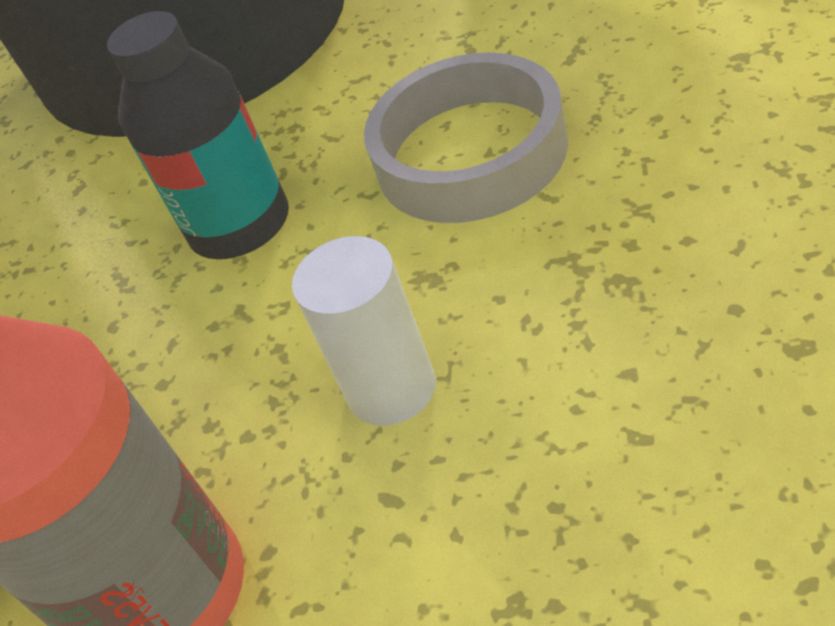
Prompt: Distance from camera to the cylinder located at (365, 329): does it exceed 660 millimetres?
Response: no

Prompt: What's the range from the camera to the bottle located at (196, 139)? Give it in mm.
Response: 436 millimetres

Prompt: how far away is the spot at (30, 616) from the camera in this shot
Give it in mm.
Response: 382 millimetres

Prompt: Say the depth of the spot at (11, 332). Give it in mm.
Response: 283 millimetres

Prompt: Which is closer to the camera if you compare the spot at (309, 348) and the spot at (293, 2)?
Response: the spot at (309, 348)

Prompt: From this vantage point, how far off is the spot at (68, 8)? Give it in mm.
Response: 508 millimetres

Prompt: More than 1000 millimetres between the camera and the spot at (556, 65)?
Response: no

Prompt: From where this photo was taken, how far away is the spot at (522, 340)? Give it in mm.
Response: 411 millimetres

